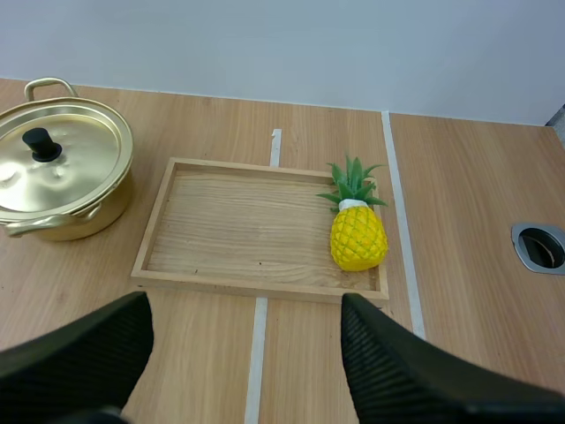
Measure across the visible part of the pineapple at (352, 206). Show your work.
Actual size ≈ 12.9 cm
Edge pixels: (346, 156), (361, 269)
Size in the image = √((361 − 346)² + (269 − 156)²) = 114 px
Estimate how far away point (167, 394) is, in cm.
30.8
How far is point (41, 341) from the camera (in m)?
0.076
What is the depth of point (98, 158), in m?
0.358
